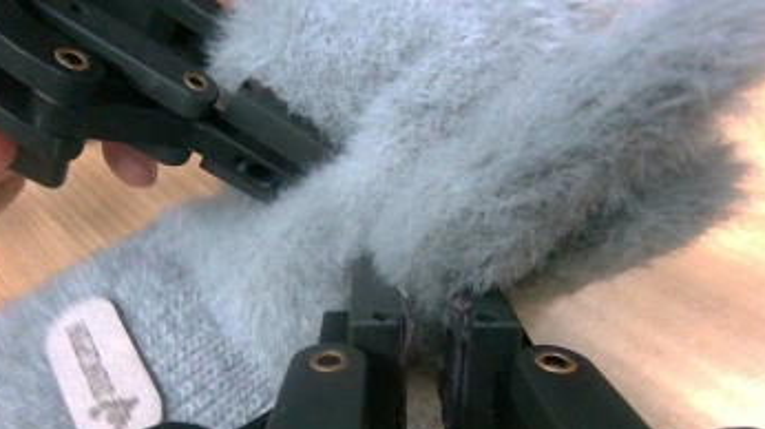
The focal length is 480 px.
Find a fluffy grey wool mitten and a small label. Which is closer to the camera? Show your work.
Fluffy grey wool mitten: at (533, 166), depth ≈ 8.0 cm
Small label: at (105, 381), depth ≈ 17.4 cm
Comparison: 8.0 < 17.4
Closer: fluffy grey wool mitten
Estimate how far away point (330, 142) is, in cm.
9.5
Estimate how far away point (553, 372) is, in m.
0.067
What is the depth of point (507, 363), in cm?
7.6
